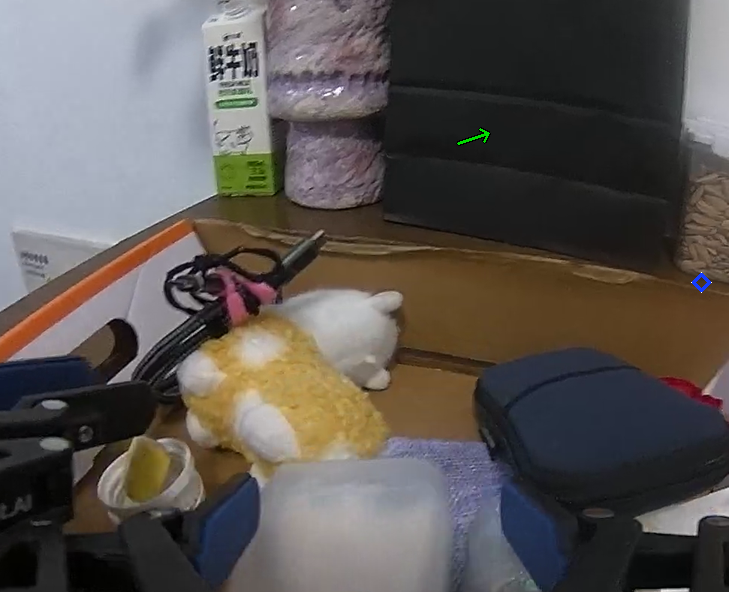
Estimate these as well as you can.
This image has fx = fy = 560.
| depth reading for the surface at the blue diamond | 405 mm. |
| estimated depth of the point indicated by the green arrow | 450 mm. |
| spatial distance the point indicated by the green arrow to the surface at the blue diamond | 219 mm. |
